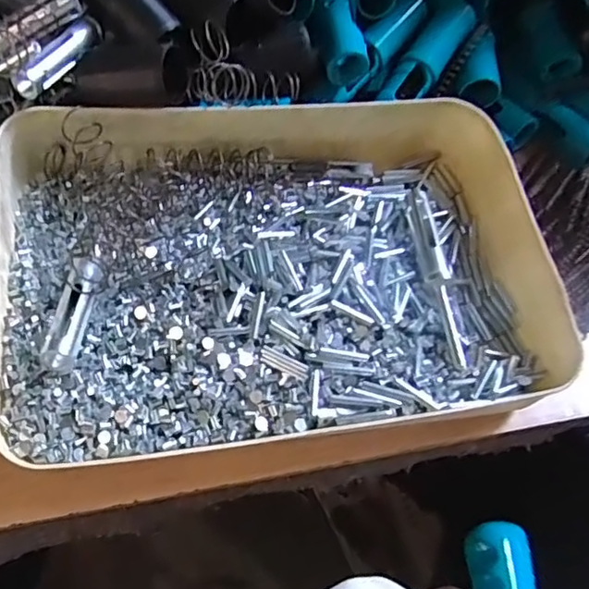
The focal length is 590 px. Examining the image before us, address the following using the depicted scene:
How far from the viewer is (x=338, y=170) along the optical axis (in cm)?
44.5

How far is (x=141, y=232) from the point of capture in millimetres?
374

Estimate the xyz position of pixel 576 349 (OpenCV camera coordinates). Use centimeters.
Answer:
(15.0, 3.2, 34.8)

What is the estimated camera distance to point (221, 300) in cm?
34.0

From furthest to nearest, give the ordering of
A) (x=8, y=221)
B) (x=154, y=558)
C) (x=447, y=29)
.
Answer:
(x=154, y=558) → (x=447, y=29) → (x=8, y=221)

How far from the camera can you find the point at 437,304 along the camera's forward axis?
383mm

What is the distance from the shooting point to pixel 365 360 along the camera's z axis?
338 millimetres

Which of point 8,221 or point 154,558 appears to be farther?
point 154,558

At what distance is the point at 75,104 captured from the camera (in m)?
0.353

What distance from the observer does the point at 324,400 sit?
1.052ft

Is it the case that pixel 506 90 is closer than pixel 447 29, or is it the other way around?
pixel 447 29

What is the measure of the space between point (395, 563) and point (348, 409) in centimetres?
65.9

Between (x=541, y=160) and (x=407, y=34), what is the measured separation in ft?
0.476

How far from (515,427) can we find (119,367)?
0.779 ft

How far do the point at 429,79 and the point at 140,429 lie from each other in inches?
13.12

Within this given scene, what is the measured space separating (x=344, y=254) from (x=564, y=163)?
229 mm

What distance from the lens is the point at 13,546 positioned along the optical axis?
0.974 feet

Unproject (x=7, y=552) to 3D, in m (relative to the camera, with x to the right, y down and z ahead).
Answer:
(-0.158, 0.143, 0.296)

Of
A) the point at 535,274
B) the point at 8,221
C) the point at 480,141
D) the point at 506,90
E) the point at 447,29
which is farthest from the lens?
the point at 506,90

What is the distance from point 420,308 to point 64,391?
219 mm

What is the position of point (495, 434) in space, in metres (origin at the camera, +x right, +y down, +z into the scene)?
(0.117, 0.086, 0.371)

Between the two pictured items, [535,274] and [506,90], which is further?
[506,90]

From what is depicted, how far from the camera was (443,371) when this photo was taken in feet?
1.171
